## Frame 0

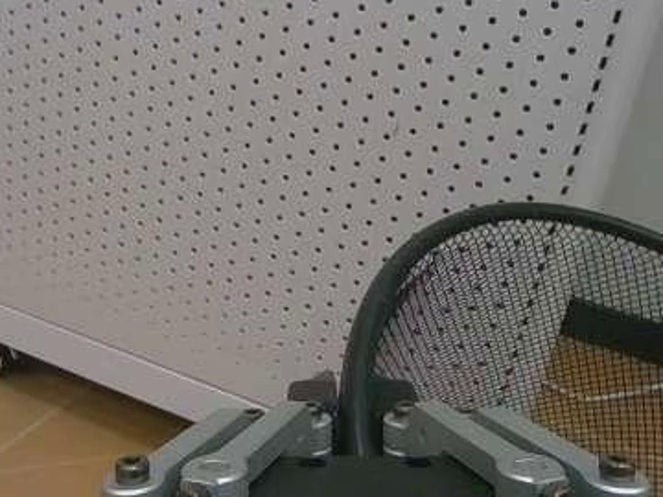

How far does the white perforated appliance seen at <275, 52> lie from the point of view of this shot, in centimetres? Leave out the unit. 50.7
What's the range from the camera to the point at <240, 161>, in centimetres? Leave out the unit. 54.5
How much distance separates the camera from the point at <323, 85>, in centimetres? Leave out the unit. 50.5
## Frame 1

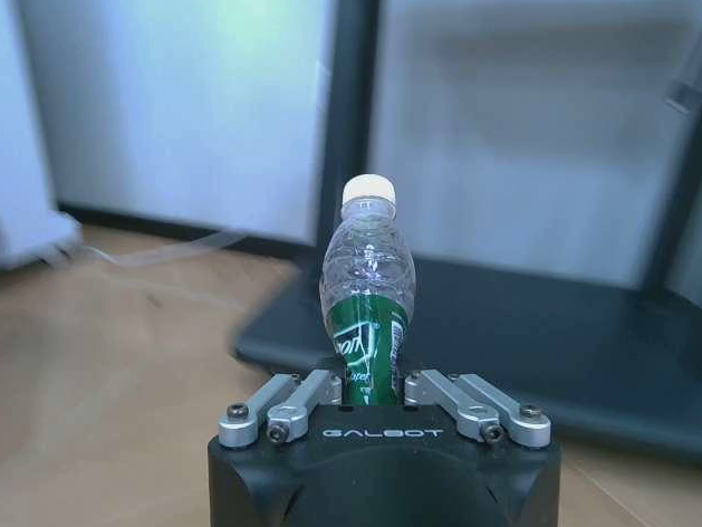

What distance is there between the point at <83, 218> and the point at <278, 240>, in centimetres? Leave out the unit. 58.5
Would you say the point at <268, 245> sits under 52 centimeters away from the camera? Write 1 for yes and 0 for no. 0
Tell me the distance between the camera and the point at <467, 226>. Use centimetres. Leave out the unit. 89.0
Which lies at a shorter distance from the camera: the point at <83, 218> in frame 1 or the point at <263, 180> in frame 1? point at <263, 180> in frame 1
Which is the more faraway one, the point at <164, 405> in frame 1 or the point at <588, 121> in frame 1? point at <588, 121> in frame 1
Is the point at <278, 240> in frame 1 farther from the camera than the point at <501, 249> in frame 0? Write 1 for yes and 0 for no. 1
